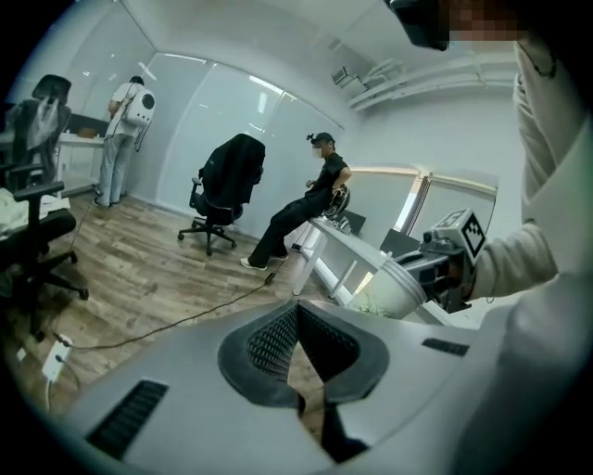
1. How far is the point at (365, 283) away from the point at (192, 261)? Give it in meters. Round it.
1.81
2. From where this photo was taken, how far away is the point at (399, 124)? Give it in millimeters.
1293
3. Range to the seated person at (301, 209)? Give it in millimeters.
1350
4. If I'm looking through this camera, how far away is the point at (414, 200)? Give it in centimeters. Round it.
119
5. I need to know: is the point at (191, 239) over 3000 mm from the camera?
no
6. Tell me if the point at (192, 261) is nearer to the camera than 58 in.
yes
